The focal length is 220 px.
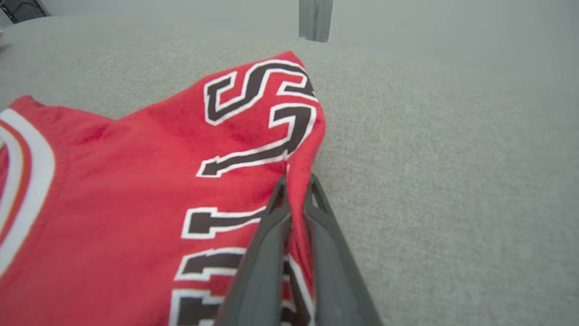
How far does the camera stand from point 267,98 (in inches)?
4.02

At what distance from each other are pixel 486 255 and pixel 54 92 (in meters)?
0.35

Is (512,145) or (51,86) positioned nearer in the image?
(512,145)

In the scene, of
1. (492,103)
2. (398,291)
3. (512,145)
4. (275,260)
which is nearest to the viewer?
(275,260)

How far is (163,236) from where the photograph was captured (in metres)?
0.10

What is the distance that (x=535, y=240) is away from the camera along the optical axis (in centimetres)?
11.7

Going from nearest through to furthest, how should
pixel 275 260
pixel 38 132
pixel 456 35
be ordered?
pixel 275 260 → pixel 38 132 → pixel 456 35

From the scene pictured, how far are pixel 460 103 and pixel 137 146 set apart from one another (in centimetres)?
24.9

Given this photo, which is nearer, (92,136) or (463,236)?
(463,236)

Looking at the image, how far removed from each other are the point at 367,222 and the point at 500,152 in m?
0.12

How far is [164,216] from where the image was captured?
4.23 inches

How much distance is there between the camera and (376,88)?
7.88 inches

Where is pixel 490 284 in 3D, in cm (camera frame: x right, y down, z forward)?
(9.9, 6.0, 10.4)

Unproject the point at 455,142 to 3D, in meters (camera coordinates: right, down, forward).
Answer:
(0.122, -0.014, 0.161)

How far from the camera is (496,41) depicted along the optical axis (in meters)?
0.43

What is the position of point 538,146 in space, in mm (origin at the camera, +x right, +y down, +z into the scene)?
(192, -11, 161)

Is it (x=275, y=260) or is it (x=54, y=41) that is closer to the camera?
(x=275, y=260)

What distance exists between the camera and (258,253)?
62 millimetres

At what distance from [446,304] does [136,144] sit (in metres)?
0.18

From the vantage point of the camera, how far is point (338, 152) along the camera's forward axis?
0.15 meters

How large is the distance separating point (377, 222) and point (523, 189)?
0.10 meters

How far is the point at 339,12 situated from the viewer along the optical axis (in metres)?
0.49

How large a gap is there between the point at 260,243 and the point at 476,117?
0.21 metres
